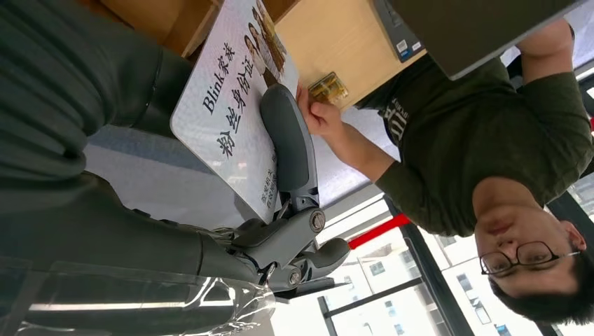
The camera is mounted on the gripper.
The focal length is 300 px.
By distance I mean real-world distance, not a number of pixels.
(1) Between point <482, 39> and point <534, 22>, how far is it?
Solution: About 2.5 cm, straight-line.
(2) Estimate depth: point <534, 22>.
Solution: 16.2 cm, roughly.
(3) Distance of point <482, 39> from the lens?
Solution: It's roughly 18.1 cm from the lens.
